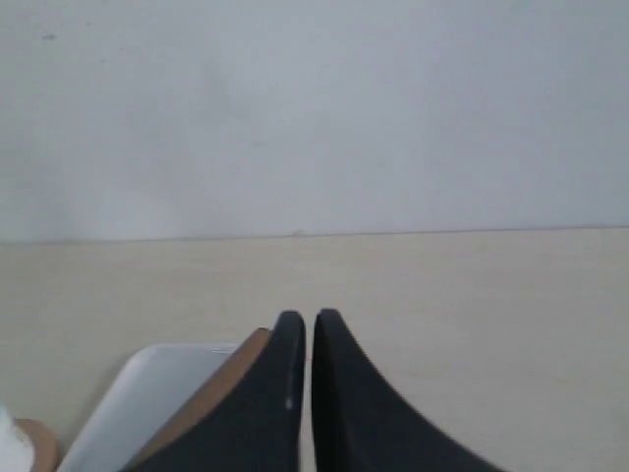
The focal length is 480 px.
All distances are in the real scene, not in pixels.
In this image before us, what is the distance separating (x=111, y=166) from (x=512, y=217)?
0.57m

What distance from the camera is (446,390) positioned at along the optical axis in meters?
0.45

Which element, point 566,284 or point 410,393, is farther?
point 566,284

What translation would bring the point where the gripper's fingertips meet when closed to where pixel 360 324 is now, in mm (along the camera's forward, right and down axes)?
(421, 53, 89)

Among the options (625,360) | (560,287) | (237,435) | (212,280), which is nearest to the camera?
(237,435)

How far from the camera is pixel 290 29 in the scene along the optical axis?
0.55m

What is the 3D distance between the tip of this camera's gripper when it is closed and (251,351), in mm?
367

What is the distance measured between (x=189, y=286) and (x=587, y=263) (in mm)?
494

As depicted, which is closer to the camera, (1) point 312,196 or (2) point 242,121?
(2) point 242,121

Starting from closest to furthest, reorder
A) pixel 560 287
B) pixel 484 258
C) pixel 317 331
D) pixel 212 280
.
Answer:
pixel 317 331 < pixel 560 287 < pixel 484 258 < pixel 212 280

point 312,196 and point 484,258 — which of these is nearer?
point 484,258

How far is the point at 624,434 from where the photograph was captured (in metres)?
0.39

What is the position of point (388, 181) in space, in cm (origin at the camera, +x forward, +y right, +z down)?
(64.0, 10.0, -4.5)

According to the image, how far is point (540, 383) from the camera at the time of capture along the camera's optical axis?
0.44 metres

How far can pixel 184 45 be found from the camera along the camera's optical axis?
1.923ft

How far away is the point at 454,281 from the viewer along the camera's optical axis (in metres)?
0.57

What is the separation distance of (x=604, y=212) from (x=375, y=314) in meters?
0.32

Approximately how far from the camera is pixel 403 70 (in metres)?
0.55

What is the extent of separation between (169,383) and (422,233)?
372mm

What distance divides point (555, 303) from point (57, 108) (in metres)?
0.68

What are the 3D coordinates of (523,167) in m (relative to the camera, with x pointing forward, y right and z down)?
(0.595, 0.257, -0.059)

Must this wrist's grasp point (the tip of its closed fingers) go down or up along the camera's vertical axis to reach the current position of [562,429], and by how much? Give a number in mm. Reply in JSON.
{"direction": "down", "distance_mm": 142}

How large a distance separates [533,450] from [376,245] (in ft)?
1.07

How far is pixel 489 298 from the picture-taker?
1.779 ft

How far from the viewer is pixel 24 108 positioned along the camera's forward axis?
2.259ft

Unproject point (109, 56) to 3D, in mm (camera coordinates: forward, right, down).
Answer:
(614, -256, -200)

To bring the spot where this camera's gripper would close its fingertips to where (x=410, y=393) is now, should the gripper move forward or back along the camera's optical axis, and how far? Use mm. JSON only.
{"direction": "forward", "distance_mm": 333}
